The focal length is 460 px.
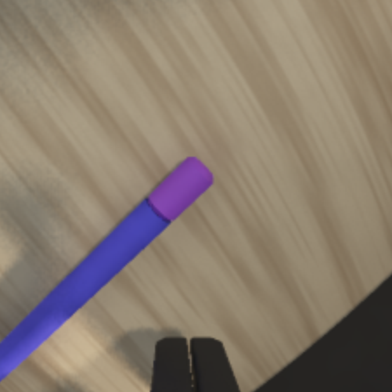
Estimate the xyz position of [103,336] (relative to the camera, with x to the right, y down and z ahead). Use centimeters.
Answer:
(-2.4, 3.7, 11.2)

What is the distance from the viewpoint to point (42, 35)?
84 millimetres

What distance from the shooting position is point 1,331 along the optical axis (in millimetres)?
109

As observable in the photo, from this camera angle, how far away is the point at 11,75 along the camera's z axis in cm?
8.6

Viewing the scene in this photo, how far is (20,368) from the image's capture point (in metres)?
0.114

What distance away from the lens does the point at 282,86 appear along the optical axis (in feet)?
0.310

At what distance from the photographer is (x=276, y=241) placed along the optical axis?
10.8 cm

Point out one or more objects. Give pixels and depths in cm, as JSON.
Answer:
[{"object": "pen", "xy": [75, 292], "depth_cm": 9.8}]

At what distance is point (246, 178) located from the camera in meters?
0.101

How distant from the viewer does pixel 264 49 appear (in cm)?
9.1
